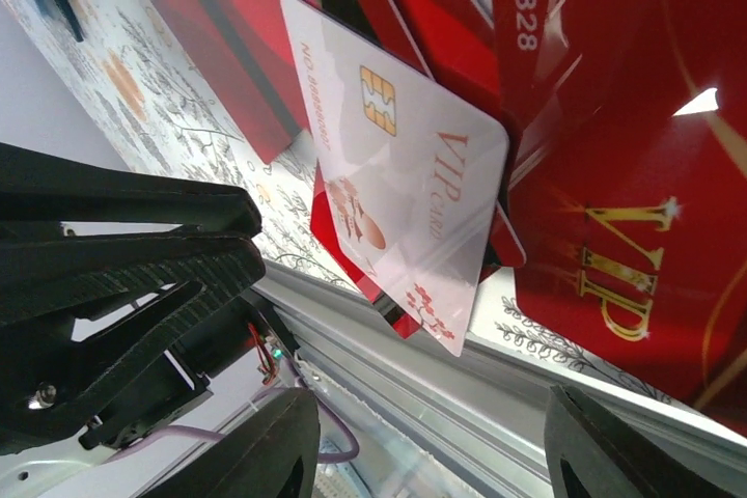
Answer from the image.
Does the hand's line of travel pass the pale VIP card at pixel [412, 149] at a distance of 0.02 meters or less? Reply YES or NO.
NO
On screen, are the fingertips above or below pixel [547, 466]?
above
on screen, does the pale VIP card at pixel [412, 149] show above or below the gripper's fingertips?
above
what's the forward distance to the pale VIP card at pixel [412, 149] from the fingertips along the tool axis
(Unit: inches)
roughly 0.4 inches
